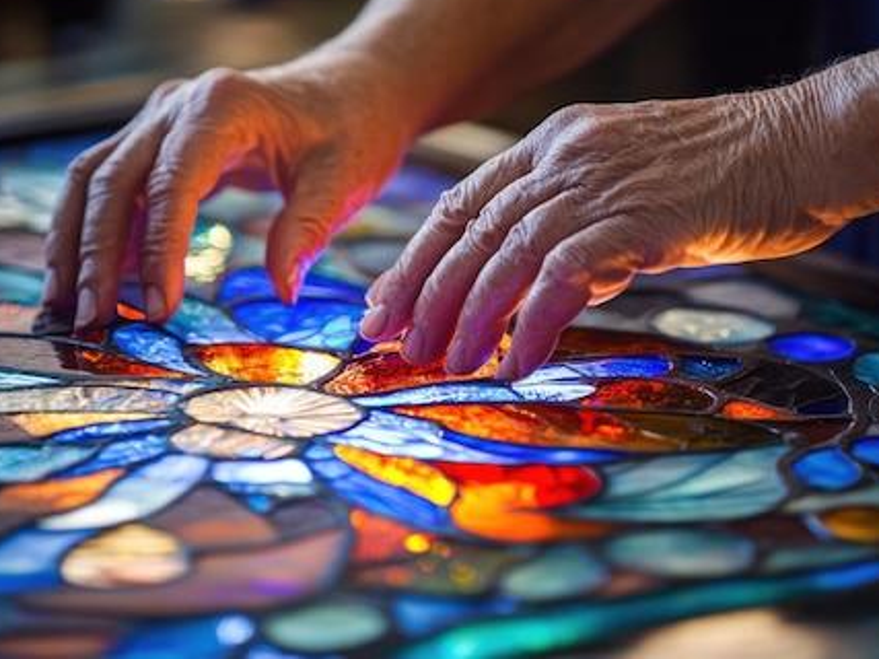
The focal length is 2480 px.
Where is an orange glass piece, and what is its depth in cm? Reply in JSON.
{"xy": [266, 363], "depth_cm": 95.6}
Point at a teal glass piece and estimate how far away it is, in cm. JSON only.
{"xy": [688, 487], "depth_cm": 83.1}
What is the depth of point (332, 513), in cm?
80.4
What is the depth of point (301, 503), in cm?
81.0
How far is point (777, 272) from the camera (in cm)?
106.0
